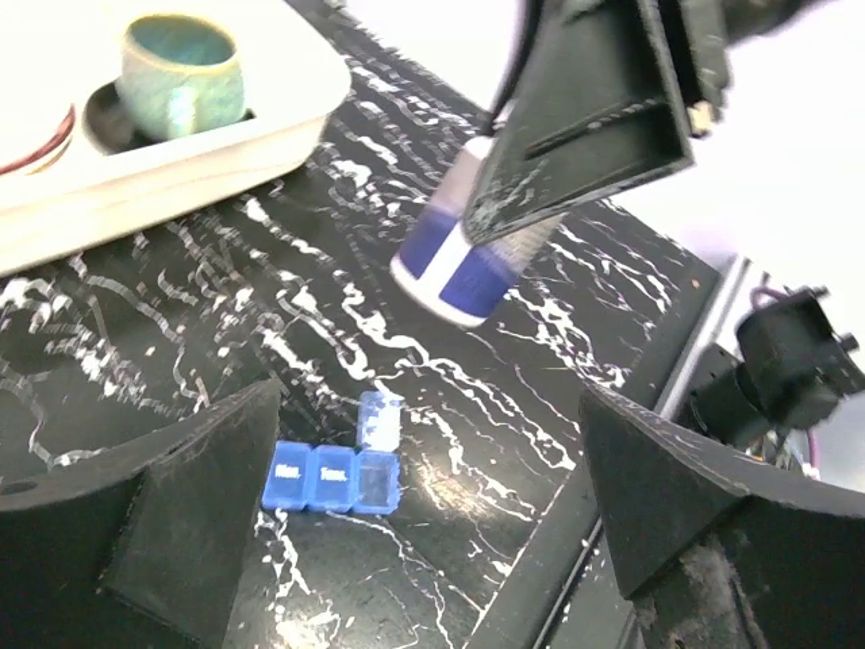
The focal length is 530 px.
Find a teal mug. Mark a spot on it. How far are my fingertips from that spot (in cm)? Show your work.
Where the fingertips would meet: pixel (427, 398), depth ≈ 14.9 cm
Teal mug: pixel (184, 75), depth ≈ 41.9 cm
Forward = object depth - fingertip depth = 41.9 - 14.9 = 27.0 cm
Right of the fingertips ≈ -19.9 cm
Down from the fingertips ≈ -22.4 cm
Distance = √(forward² + right² + down²) = √(27.0² + (-19.9)² + (-22.4)²) = 40.3 cm
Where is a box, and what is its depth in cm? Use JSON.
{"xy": [458, 265], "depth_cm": 20.9}
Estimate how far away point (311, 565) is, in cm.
32.0
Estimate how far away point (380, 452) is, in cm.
35.3
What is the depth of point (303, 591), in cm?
31.1
